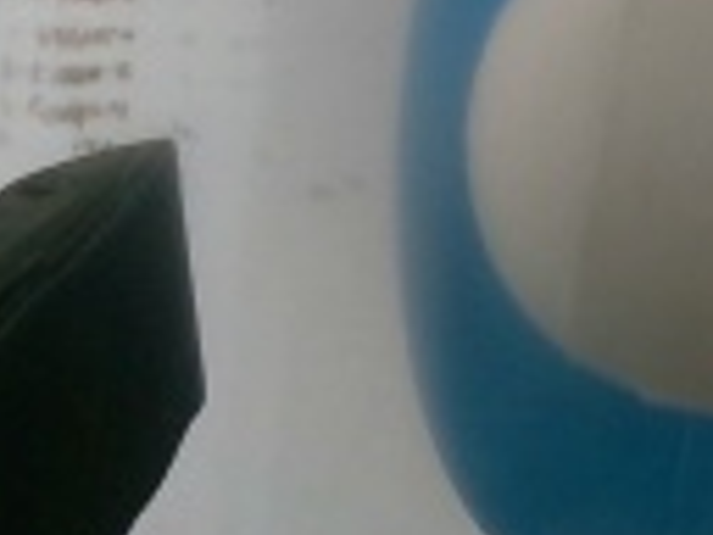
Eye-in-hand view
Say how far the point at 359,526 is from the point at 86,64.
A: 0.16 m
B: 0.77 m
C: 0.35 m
A
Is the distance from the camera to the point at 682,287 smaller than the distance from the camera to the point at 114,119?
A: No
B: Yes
B
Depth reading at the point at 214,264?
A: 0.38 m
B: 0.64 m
A
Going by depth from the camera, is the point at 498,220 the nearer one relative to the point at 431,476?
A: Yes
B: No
A
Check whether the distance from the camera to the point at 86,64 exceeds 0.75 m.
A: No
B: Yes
A
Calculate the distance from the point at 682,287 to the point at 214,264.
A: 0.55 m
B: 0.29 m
B
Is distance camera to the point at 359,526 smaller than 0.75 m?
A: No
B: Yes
B
